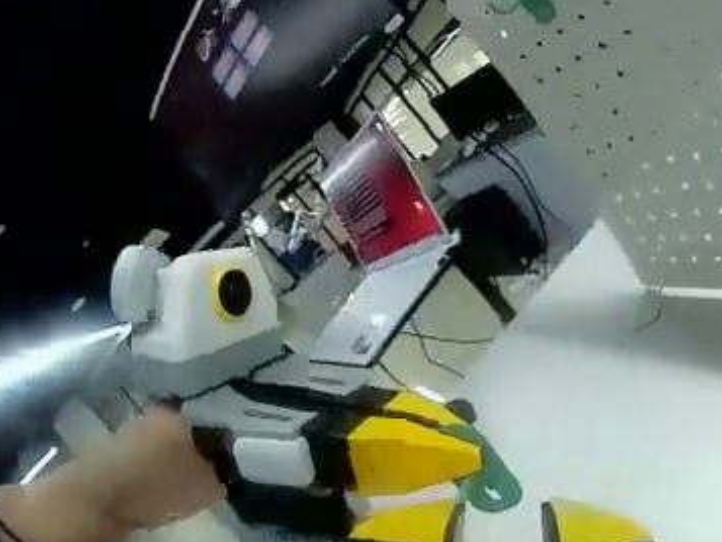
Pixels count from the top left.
**Determine whether the surface at column 510, row 274 is positioned farther from the camera than the red-lit monitor at column 381, row 199.**
Yes.

**Determine whether the surface at column 648, row 152 is positioned farther from the camera than the surface at column 191, row 81.**
No.

**Determine whether the surface at column 413, row 102 is positioned farther from the camera than the surface at column 601, row 47.**
Yes.

**Determine whether the surface at column 425, row 49 is positioned farther from the camera than the surface at column 696, row 170.**
Yes.

**Give an estimate of the distance between the red-lit monitor at column 381, row 199 and the surface at column 601, row 47.**
55.2 cm.

